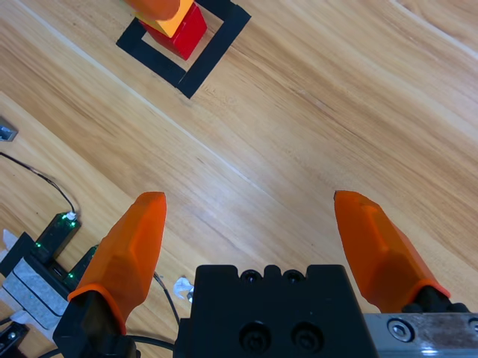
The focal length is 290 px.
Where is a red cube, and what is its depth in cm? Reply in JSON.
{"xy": [183, 42], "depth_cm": 27.3}
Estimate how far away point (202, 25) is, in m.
0.283
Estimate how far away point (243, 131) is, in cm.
29.2
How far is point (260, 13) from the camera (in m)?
0.287
